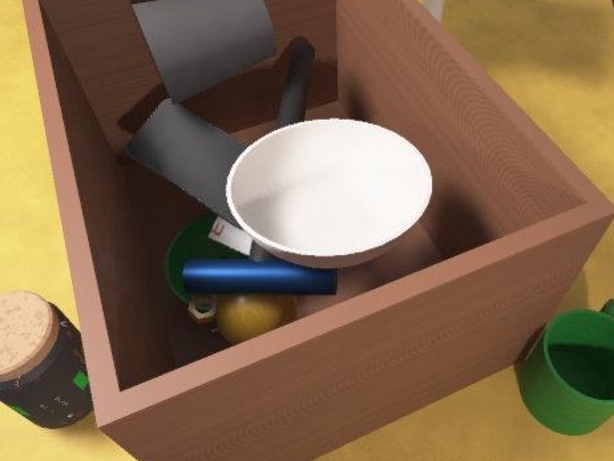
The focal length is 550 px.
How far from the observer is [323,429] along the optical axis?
1.320 ft

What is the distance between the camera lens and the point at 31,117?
2.360 ft

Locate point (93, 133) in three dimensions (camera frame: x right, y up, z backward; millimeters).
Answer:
(-195, 89, -519)

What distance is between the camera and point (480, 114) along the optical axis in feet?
1.30

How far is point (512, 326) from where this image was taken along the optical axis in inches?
15.68

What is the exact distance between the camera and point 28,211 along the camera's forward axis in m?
0.63

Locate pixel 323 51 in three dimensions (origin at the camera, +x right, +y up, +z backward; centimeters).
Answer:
(2.0, 20.8, -63.5)

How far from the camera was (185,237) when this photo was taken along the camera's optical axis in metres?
0.55

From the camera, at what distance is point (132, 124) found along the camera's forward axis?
2.020ft

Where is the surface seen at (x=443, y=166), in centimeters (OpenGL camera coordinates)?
(12.1, 5.7, -48.3)

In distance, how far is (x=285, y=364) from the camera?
28.9cm

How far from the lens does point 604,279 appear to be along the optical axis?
1.742 ft

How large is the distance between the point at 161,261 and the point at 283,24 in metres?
0.28

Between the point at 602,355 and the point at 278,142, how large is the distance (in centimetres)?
32.7
